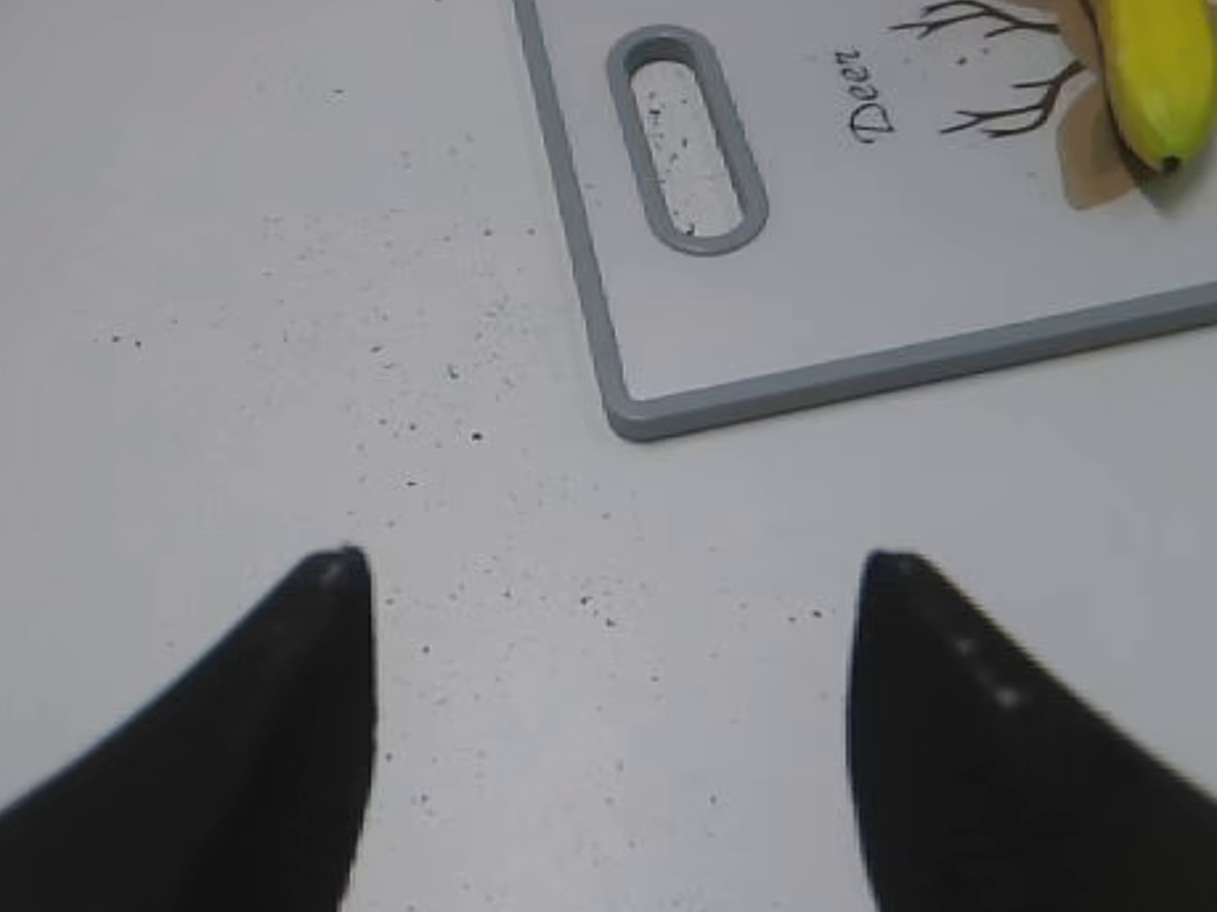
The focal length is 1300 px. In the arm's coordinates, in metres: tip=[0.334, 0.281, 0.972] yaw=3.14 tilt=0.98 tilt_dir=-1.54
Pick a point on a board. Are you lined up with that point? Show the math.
Board: at (844, 356)
Spot straight below the gripper: below the image
Gap right in the image: about 0.063 m
Gap up in the image: about 0.169 m
Image right, in the arm's axes = (cos(yaw), sin(yaw)) = (cos(3.14), sin(3.14)) = (-1.000, 0.002)
Image up, in the arm's axes = (-sin(yaw), cos(yaw)) = (-0.002, -1.000)
Move = gap right * image right + gap up * image up = 0.063 * (-1.000, 0.002) + 0.169 * (-0.002, -1.000) = (-0.063, -0.169) m
Target = tip + move = (0.334, 0.281) + (-0.063, -0.169) = (0.271, 0.112) m
Distance to move = sqrt((-0.063)^2 + (-0.169)^2) = 0.180 m
Lined up (within 0.02 m)? 0.180 >= 0.02, so no
